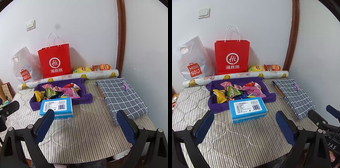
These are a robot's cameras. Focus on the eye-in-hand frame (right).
Would the blue box at (247, 109) make it through a 60 mm-wide passage?
Answer:
no
Give me the range from the camera to the blue box at (247, 109). [millimeters]
Answer:
329 mm
